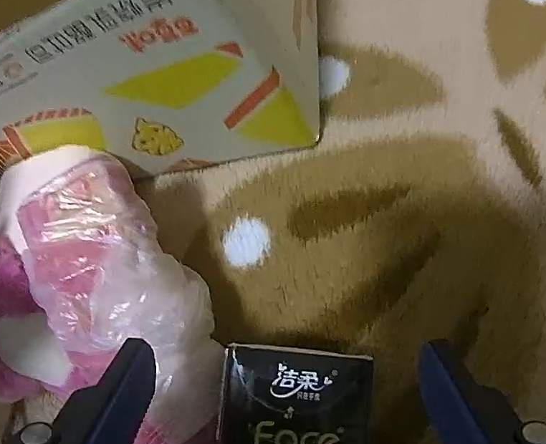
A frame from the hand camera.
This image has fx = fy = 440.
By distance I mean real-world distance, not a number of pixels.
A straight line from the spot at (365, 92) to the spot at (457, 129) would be 4.5 centimeters long.
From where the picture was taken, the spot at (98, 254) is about 13.5 centimeters away.
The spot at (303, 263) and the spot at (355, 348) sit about 3.8 centimeters from each other.
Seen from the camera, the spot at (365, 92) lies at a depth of 18.4 centimeters.
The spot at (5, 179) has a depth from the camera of 19.1 centimeters.
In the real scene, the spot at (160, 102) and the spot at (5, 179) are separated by 10.3 centimeters, point to point.
